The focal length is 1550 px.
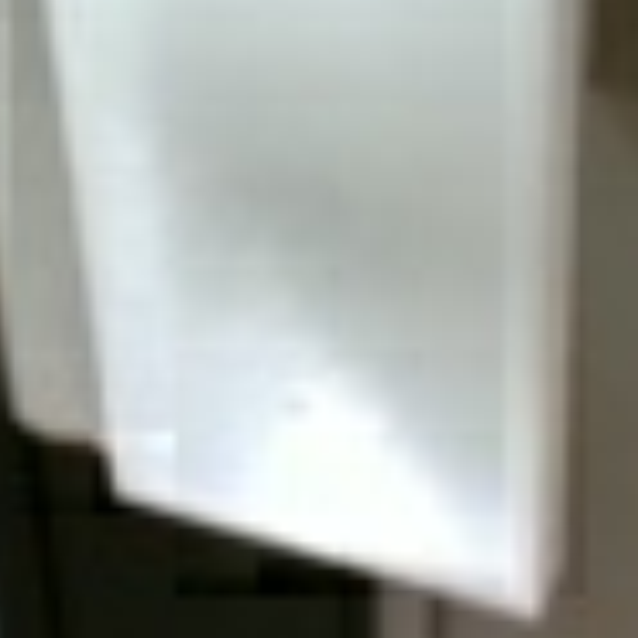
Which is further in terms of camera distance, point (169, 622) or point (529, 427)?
point (169, 622)

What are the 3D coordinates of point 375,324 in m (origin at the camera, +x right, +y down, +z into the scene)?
(0.003, 0.000, 0.089)

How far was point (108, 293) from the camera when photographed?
0.097 meters

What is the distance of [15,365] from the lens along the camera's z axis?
0.109 meters

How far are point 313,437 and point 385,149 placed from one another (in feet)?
0.068

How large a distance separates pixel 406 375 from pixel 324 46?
2.0 centimetres

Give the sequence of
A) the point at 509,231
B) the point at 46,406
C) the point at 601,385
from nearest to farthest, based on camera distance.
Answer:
the point at 509,231 → the point at 46,406 → the point at 601,385

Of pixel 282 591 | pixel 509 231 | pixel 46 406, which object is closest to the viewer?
pixel 509 231

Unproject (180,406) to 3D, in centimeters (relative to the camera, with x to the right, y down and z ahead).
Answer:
(-0.9, 0.6, 9.9)

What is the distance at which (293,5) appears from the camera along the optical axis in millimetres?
81

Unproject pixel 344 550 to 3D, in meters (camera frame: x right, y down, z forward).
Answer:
(0.002, 0.015, 0.099)

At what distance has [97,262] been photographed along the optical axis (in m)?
0.097

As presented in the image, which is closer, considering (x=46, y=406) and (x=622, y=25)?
(x=46, y=406)

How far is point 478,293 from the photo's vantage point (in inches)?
3.33

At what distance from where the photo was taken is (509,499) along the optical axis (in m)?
0.090

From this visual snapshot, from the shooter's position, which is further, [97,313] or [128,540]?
[128,540]

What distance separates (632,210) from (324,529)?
0.283ft

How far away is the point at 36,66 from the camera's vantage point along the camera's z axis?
0.096 m

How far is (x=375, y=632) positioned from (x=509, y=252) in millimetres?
87

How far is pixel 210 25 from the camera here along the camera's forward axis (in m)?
0.084

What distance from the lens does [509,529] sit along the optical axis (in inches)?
3.60

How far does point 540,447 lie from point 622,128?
8.5 cm
